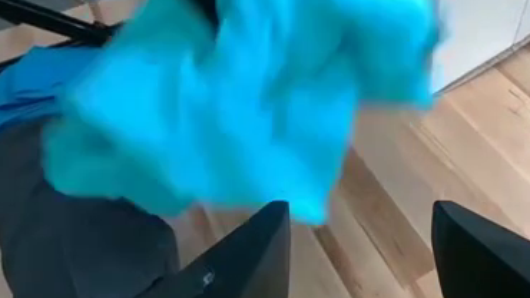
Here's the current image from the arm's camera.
[INFO] vertical error from the gripper axis to the black cloth at (86, 248), wrist view: Down by 6.3 inches
[INFO] lateral correction for the black cloth at (86, 248): Left by 8.2 inches
[INFO] fingertip plane to the black cloth at (86, 248): 9.0 inches
